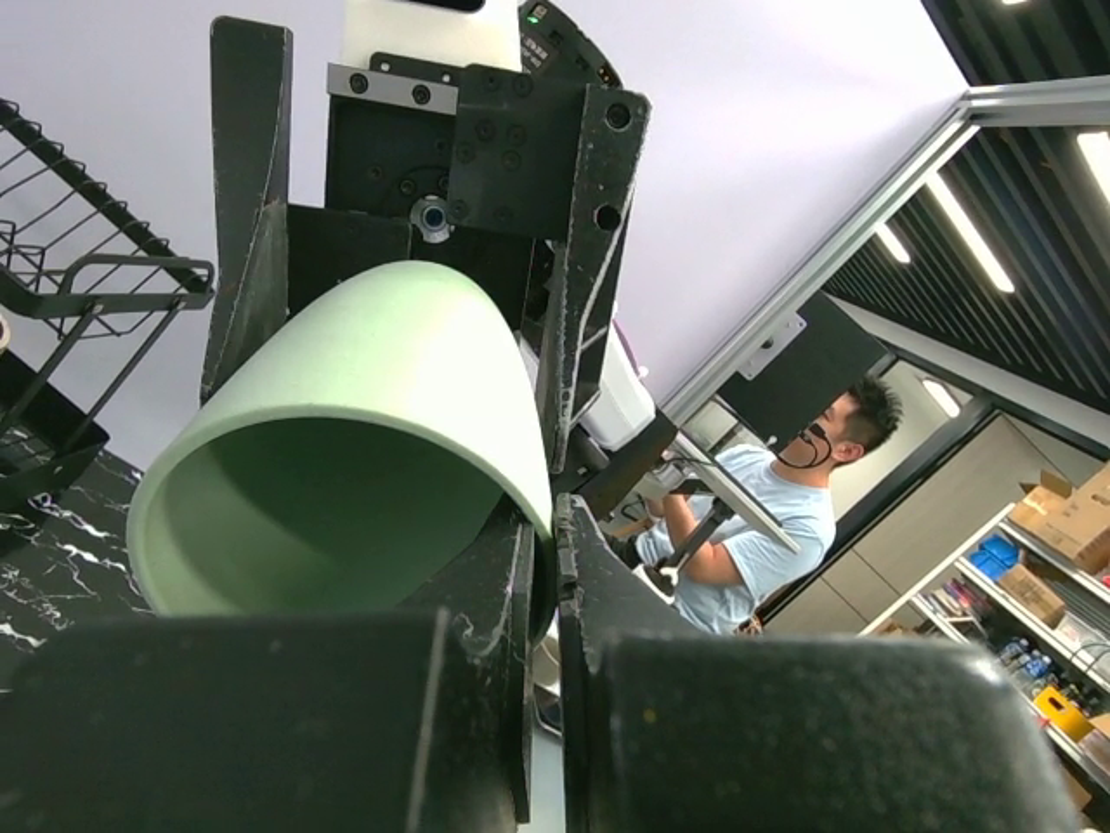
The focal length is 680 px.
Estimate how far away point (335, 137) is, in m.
0.224
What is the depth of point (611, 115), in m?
0.210
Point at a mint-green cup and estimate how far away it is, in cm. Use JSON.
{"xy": [401, 372], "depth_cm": 11.7}
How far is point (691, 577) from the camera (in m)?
1.521
